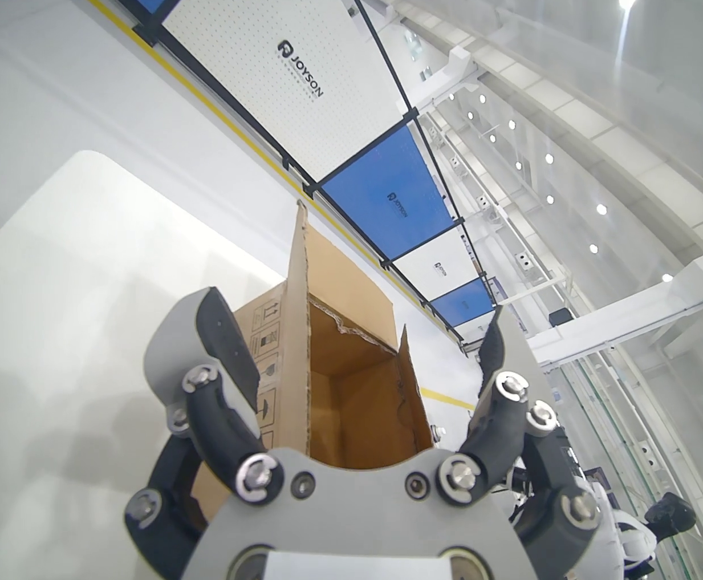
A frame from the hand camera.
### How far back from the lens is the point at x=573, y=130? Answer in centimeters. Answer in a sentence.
The distance between the lens and the point at x=573, y=130 is 554cm.

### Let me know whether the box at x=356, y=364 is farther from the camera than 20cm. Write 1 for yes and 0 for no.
1

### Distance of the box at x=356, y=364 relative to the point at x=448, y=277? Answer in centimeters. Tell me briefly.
Straight-line distance, the point at x=448, y=277 to the box at x=356, y=364: 372cm.

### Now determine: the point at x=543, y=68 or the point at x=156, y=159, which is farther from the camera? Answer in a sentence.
Ranking the point at x=543, y=68 and the point at x=156, y=159 by depth, the farther comes out as the point at x=543, y=68.

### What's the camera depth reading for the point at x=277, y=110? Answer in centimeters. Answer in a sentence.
The point at x=277, y=110 appears at a camera distance of 200cm.

